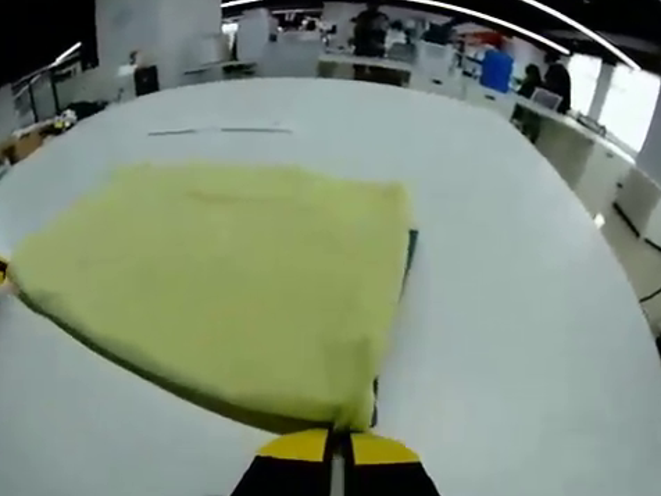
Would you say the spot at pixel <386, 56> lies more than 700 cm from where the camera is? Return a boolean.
false

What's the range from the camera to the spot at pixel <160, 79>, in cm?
210.6 cm

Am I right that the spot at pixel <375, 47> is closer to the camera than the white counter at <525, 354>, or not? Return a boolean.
false

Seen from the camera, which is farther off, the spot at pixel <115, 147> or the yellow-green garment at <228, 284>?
the spot at pixel <115, 147>

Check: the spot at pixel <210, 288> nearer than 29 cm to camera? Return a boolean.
true

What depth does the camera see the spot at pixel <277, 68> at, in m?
1.615 m

